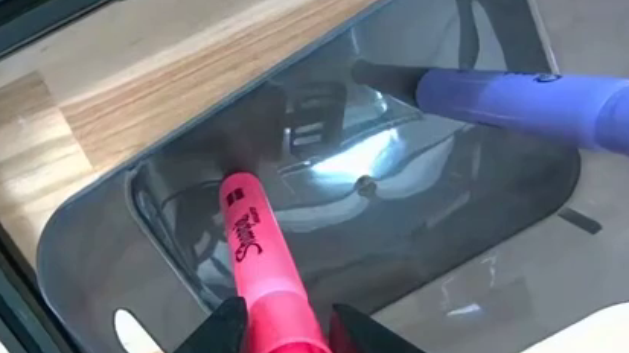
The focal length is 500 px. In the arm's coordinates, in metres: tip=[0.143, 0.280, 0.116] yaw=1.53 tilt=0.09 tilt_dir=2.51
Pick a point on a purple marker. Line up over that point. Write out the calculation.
Purple marker: pixel (582, 105)
Where the gripper would land: (296, 323)
Error right in the picture ≈ 0.066 m
Error up in the picture ≈ 0.047 m
Picture right, in the arm's axes = (cos(yaw), sin(yaw)) = (cos(1.53), sin(1.53)) = (0.041, 0.999)
Picture up, in the arm's axes = (-sin(yaw), cos(yaw)) = (-0.999, 0.041)
Move = error right × picture right + error up × picture up = 0.066 × (0.041, 0.999) + 0.047 × (-0.999, 0.041) = (-0.044, 0.068) m
Target = tip + move = (0.143, 0.280) + (-0.044, 0.068) = (0.099, 0.348) m
Distance to move = √((-0.044)² + 0.068²) = 0.081 m
Already lined up (within 0.02 m)? 0.081 ≥ 0.02, so no
